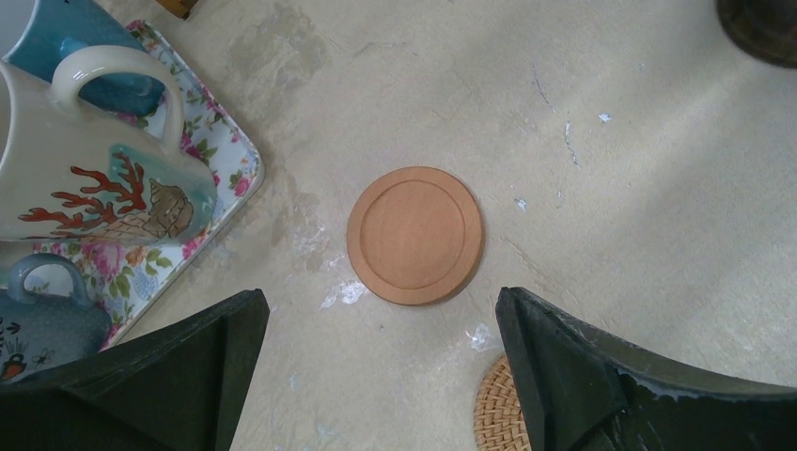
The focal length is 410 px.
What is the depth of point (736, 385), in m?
0.06
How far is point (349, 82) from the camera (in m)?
0.30
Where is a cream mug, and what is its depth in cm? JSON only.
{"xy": [101, 183], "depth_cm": 22.0}
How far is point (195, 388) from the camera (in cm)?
9.9
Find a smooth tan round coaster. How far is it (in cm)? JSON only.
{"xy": [416, 229], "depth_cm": 26.0}
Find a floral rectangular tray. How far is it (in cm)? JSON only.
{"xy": [128, 272], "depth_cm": 32.6}
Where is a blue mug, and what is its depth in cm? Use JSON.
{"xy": [48, 27], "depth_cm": 25.0}
